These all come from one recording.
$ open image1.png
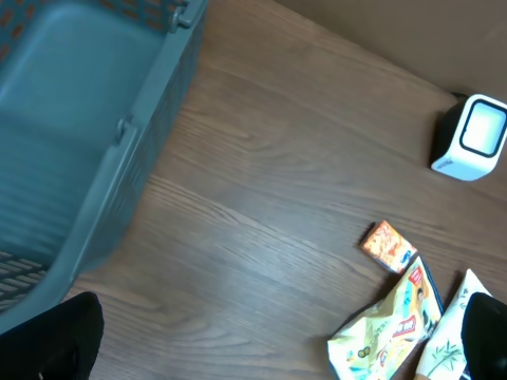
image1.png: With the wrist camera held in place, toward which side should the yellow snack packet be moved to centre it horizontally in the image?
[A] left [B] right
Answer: [A]
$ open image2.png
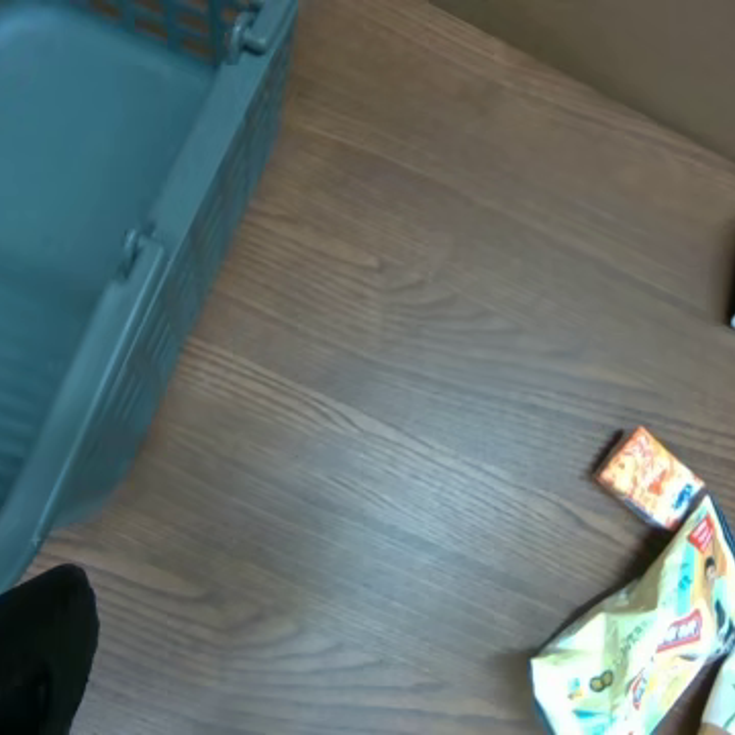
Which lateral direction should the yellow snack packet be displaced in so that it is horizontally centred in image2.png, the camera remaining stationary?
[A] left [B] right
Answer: [A]
